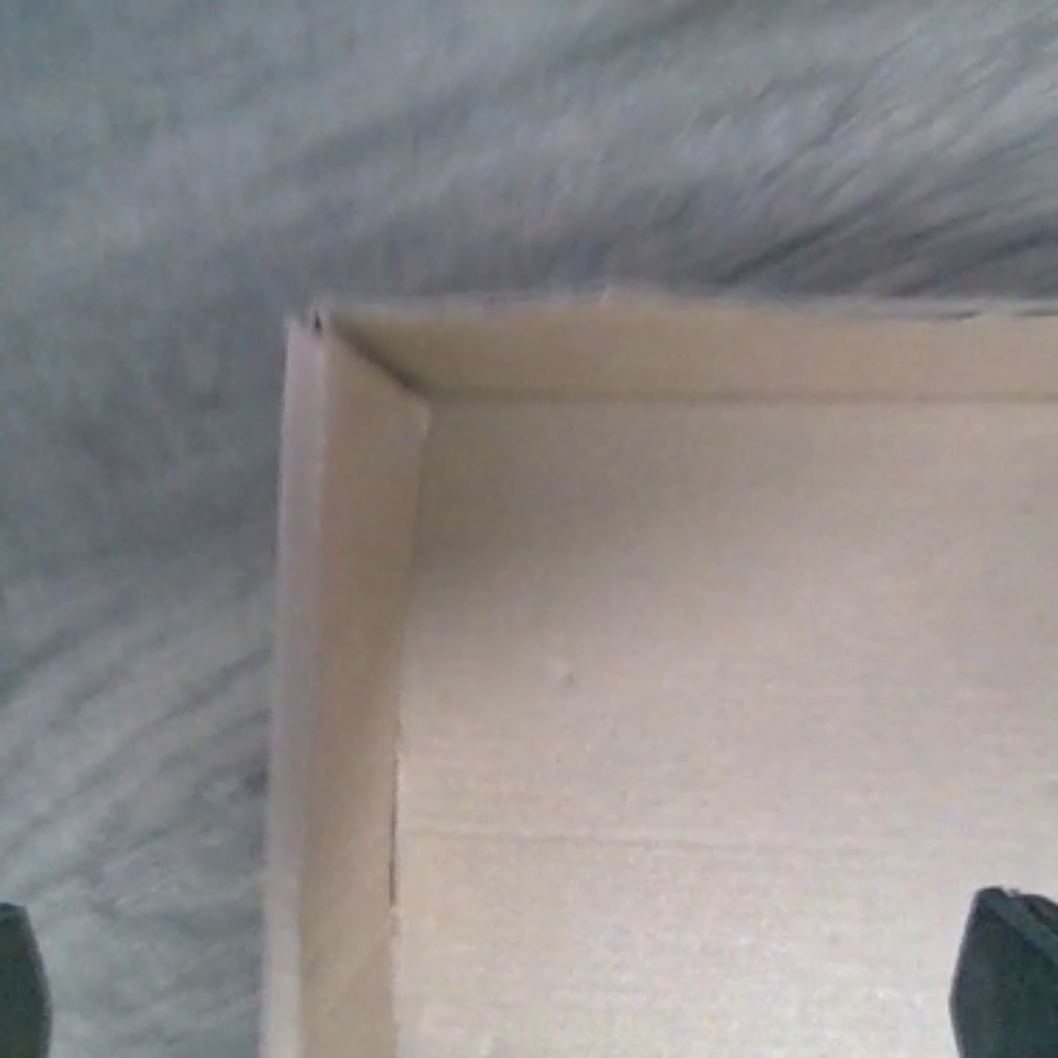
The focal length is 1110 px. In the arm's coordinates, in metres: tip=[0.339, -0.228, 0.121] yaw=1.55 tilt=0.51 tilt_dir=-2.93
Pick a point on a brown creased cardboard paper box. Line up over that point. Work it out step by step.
Brown creased cardboard paper box: pixel (729, 636)
Going straight down, the gripper lands at: (578, 785)
Gap right in the image ≈ 0.027 m
Gap up in the image ≈ 0.027 m
Image right, in the arm's axes = (cos(yaw), sin(yaw)) = (cos(1.55), sin(1.55)) = (0.021, 1.000)
Image up, in the arm's axes = (-sin(yaw), cos(yaw)) = (-1.000, 0.021)
Move = gap right * image right + gap up * image up = 0.027 * (0.021, 1.000) + 0.027 * (-1.000, 0.021) = (-0.026, 0.028) m
Goal = tip + move = (0.339, -0.228) + (-0.026, 0.028) = (0.313, -0.200) m
Length of the move = sqrt((-0.026)^2 + 0.028^2) = 0.038 m
Lined up before the move (within 0.02 m)? 0.038 >= 0.02, so no
